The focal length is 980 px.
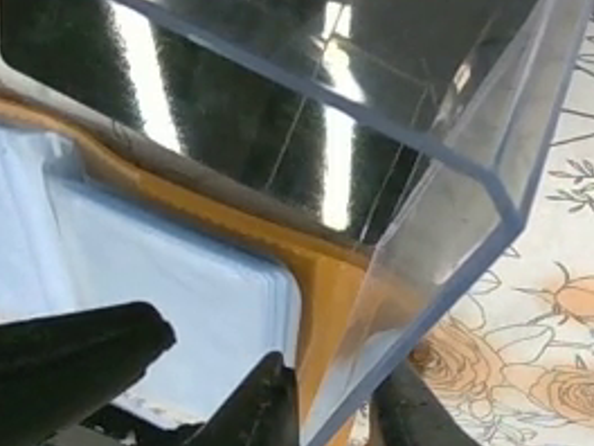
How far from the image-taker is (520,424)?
0.245 m

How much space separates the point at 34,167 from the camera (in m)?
0.224

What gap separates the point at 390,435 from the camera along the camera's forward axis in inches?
4.41

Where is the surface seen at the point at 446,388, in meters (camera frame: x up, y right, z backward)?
(-0.042, 0.038, -0.246)

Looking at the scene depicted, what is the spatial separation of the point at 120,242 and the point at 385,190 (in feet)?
0.231

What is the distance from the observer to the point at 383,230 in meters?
0.187

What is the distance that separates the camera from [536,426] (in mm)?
242

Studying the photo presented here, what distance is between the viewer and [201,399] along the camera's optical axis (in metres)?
0.273

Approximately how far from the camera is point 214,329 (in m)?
0.232

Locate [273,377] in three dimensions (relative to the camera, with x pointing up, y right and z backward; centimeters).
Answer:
(-2.1, -0.3, -13.0)

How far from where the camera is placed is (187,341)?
244 millimetres

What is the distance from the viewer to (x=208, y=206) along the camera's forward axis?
209 mm

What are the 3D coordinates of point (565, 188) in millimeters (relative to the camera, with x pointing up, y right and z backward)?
(6, 48, -171)
